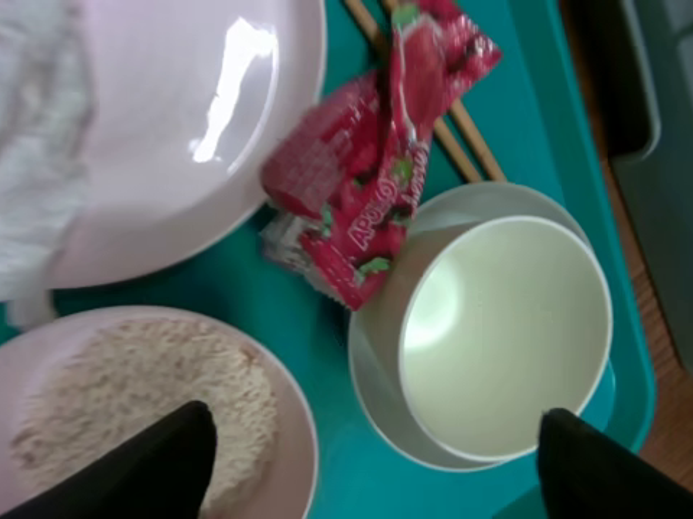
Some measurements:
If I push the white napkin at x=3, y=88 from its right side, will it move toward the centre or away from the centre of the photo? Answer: away from the centre
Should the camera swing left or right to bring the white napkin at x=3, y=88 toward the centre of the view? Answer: left
